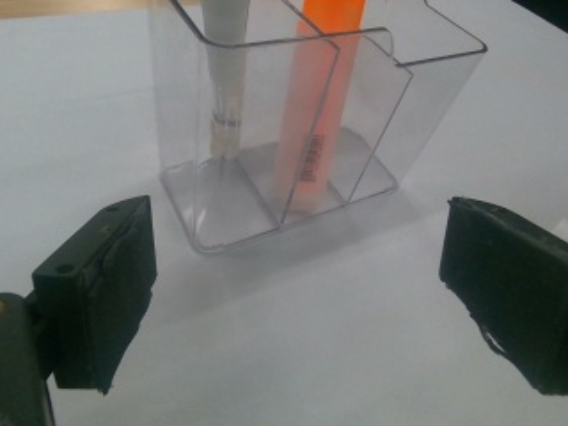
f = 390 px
1. Which is nearer to the camera, would you say: the point at (208, 318) or the point at (215, 93)? Use a full sentence.
In the comparison between the point at (208, 318) and the point at (215, 93), the closer to the camera is the point at (215, 93).
2. Camera distance of the point at (236, 267)? No need to be exact. Use a full sentence.
The z-distance from the camera to the point at (236, 267) is 17 centimetres.
3. Say the depth of the point at (556, 197). No need to be exact. Tell me briefly.
The depth of the point at (556, 197) is 25 centimetres.
4. Judging from the image, how far is the point at (86, 403) from the point at (373, 245)? No need to be exact. Use a full sentence.
Measured in 3D, the distance from the point at (86, 403) to the point at (373, 245) is 14 centimetres.
5. Which is nearer in depth, the point at (86, 403) or the point at (373, 245)? Use a full sentence.
Of the point at (86, 403) and the point at (373, 245), the shallower in depth is the point at (86, 403).
6. Would you say the point at (102, 203) sits under 40 centimetres away from the camera?
Yes
7. I'd like to know the distance between the point at (215, 93) and the point at (236, 267). No need to be exact. Use a full sentence.
The distance of the point at (215, 93) from the point at (236, 267) is about 9 centimetres.
